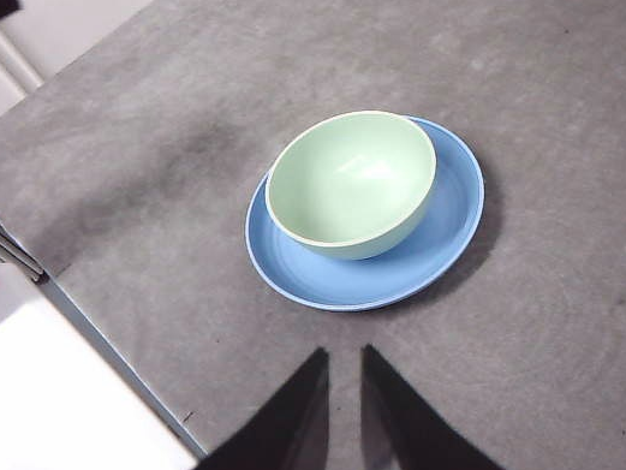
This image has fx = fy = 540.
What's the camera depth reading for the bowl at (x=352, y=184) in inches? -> 18.6
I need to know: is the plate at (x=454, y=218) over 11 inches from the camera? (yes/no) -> yes
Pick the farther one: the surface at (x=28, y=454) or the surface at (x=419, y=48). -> surface at (x=419, y=48)
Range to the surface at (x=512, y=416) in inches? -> 13.2
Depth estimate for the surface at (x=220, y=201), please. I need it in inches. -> 21.0
